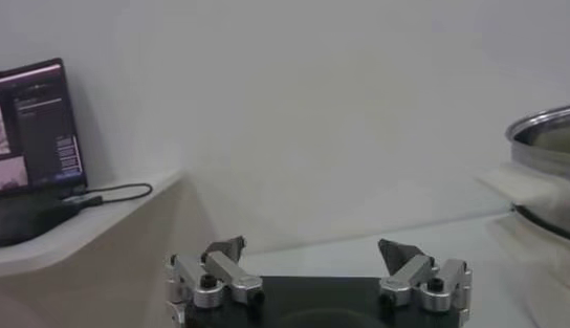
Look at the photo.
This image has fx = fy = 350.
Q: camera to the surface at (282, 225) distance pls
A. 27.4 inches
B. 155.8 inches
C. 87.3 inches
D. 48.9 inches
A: A. 27.4 inches
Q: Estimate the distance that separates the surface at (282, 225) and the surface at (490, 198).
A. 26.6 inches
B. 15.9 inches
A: B. 15.9 inches
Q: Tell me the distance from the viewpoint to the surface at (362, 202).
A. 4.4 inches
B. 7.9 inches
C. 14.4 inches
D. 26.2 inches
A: D. 26.2 inches
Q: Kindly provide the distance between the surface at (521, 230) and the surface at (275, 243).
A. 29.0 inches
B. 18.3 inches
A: B. 18.3 inches
